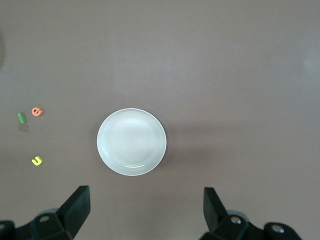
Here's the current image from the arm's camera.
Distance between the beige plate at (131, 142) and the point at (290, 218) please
0.555 m
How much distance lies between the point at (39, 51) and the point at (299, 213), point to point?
0.922 m
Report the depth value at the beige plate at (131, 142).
0.572 m
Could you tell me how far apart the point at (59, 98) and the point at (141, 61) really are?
0.262 m
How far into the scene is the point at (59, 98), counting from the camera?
0.562 m
